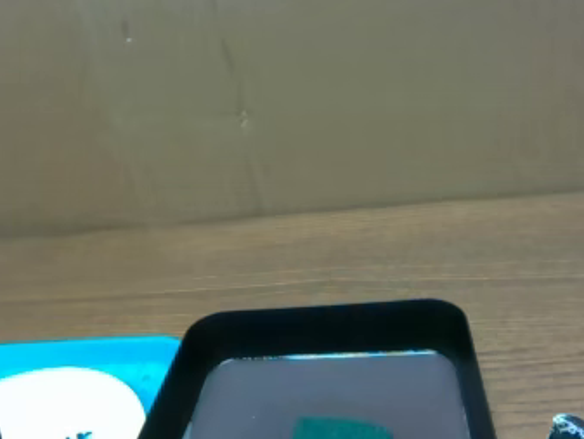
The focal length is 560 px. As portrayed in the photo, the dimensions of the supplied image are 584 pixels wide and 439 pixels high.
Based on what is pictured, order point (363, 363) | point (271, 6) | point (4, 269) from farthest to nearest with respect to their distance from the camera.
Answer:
1. point (4, 269)
2. point (271, 6)
3. point (363, 363)

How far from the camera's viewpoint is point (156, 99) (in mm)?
616

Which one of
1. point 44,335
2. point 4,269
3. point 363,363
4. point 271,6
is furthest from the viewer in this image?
point 4,269

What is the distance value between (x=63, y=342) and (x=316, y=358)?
211mm

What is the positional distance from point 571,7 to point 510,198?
188 mm

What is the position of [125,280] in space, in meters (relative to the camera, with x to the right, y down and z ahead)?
(-0.170, 0.062, 0.566)

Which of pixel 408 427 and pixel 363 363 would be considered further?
pixel 363 363

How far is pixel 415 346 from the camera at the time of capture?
0.389 meters

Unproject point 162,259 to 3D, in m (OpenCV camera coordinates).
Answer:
(-0.139, 0.043, 0.595)

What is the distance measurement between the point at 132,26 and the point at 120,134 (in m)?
0.122

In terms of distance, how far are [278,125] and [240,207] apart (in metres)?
0.112

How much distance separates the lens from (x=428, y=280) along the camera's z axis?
478 millimetres

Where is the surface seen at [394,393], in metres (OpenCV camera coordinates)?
(0.065, 0.110, 0.357)

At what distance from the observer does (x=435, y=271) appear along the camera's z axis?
0.487m

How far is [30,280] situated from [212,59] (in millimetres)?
308

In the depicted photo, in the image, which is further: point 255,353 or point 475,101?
point 475,101

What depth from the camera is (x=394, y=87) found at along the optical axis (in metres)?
0.573

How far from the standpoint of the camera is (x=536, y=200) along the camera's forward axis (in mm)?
585

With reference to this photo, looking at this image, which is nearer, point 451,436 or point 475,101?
point 451,436

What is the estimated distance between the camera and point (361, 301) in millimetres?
465

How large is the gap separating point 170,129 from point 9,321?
0.861ft

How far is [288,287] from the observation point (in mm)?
505

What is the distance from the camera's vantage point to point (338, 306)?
15.39 inches
